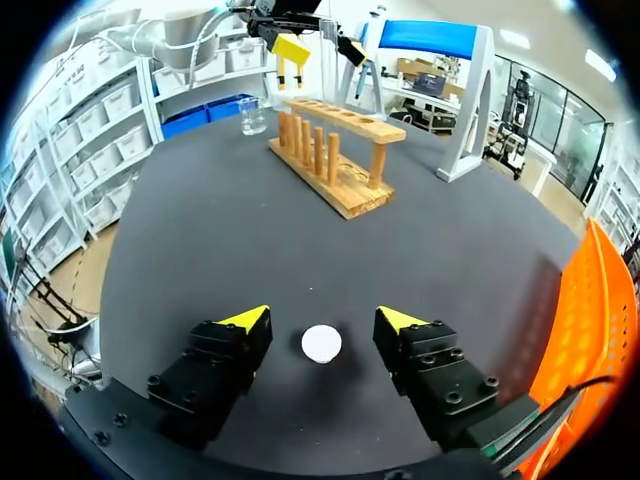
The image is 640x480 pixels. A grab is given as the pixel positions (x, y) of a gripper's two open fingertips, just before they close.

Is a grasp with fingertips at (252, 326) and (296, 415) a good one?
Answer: No

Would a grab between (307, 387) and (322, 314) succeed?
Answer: Yes

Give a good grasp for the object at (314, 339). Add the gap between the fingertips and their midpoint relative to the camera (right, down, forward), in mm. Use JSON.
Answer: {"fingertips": [[288, 353], [356, 346]], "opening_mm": 43, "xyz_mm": [-1, 74, 118]}

